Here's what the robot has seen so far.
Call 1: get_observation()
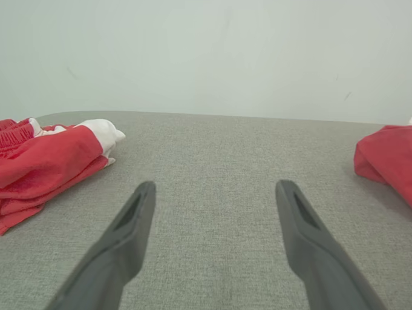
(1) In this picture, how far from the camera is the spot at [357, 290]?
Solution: around 65 millimeters
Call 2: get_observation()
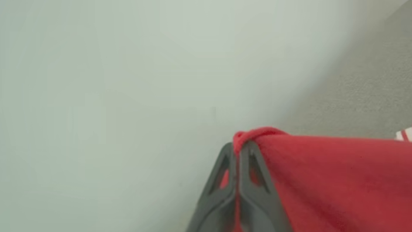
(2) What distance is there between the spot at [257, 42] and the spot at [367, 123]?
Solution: around 262 millimeters
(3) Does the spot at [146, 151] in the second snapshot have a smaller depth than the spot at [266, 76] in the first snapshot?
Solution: yes
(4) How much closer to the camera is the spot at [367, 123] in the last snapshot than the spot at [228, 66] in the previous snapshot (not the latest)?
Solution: 332 millimeters
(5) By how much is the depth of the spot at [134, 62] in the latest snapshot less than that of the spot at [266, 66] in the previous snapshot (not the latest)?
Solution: 218 millimeters
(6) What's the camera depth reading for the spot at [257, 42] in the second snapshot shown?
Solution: around 503 millimeters
